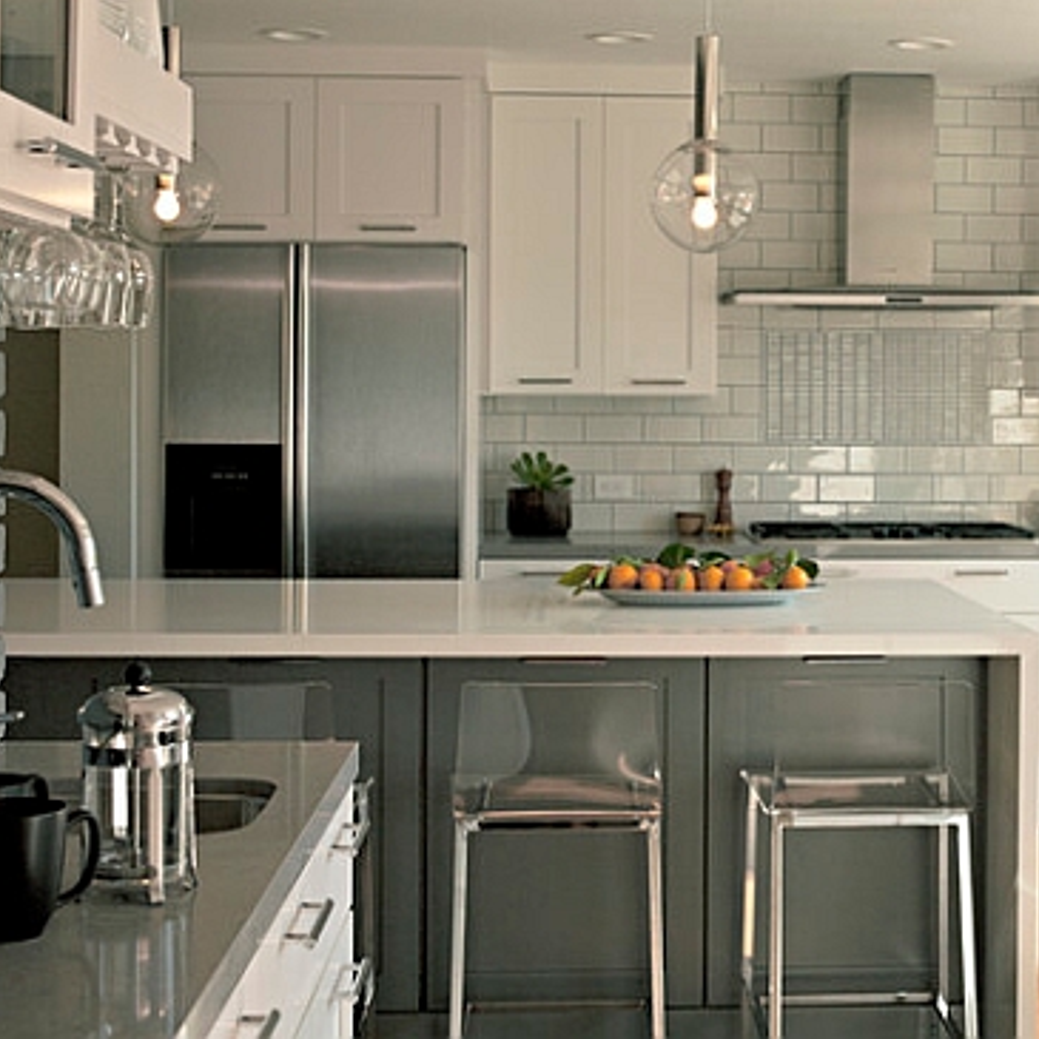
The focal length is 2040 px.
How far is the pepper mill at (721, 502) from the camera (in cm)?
734.0
